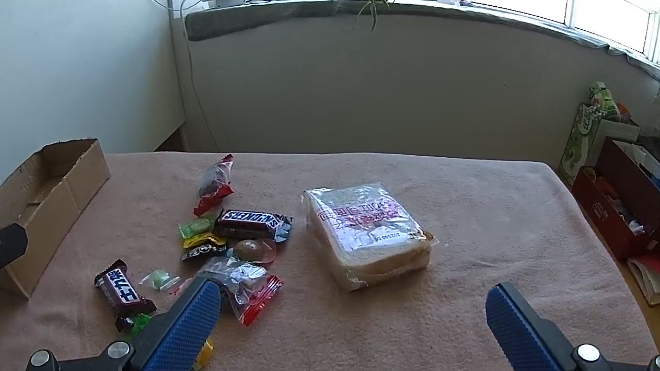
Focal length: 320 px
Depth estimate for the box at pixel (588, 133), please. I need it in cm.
roughly 70.9cm
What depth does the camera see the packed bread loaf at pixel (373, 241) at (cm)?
roughly 24.4cm
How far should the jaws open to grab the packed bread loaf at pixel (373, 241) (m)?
roughly 0.079m
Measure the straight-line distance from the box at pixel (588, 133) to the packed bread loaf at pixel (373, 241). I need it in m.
roughly 0.816m
